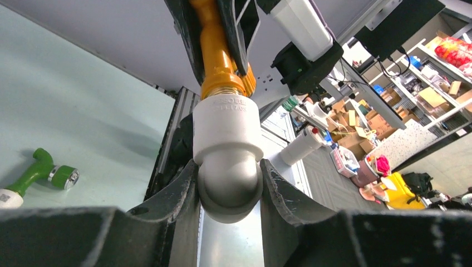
Query: Estimate the width of the white elbow fitting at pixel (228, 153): is it below 7.4 centimetres?
Result: yes
Query: Which way across the photo must the green faucet be dragged so that it reaches the white elbow fitting? Answer right or left.
Result: right
Query: Toward the white elbow fitting: does the green faucet go closer to the camera or farther from the camera?
Result: closer
